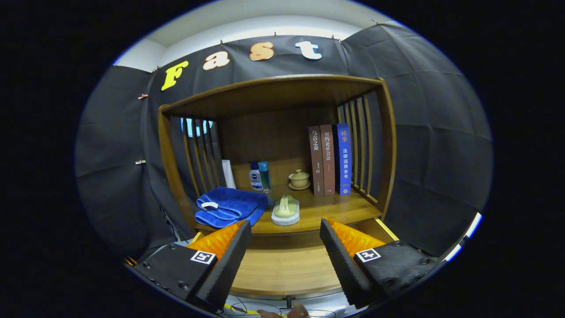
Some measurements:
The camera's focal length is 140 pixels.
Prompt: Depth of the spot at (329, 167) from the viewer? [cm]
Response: 46.1

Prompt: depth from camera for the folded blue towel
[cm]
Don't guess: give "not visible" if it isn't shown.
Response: 35.0

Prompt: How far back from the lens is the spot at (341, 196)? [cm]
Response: 45.4

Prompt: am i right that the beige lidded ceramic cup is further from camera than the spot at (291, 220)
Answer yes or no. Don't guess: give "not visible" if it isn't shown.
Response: Yes.

